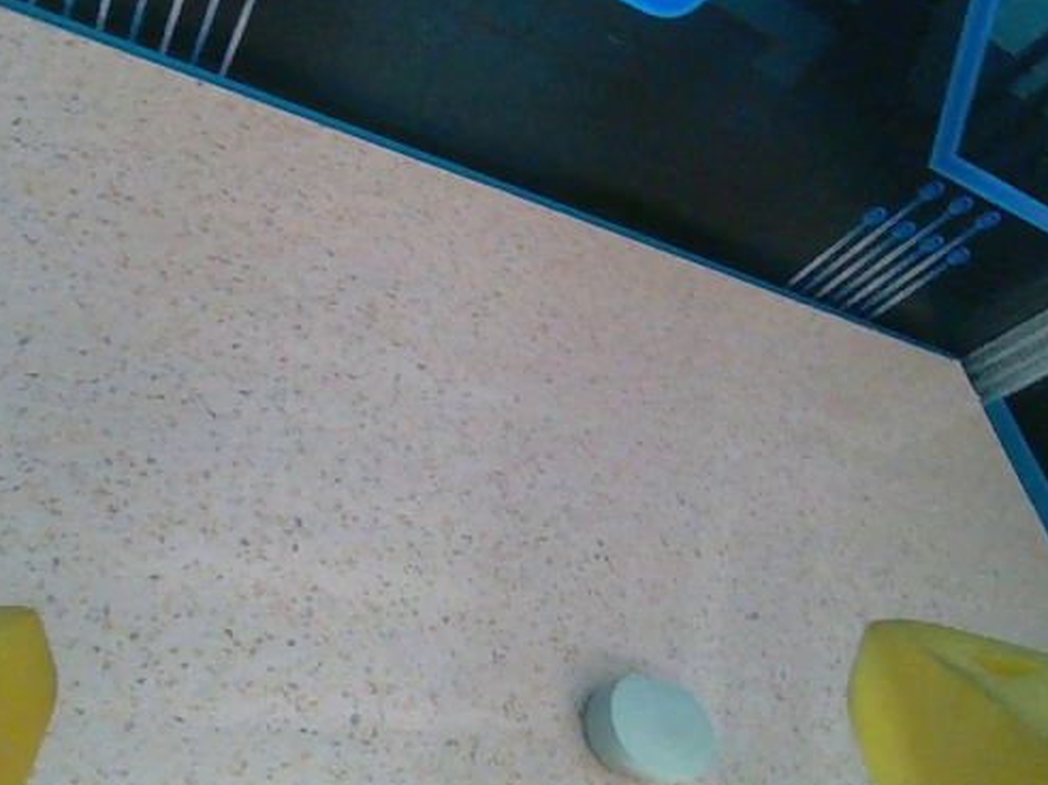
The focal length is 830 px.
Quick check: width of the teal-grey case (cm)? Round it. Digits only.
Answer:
4
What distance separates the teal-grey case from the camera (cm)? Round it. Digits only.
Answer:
37
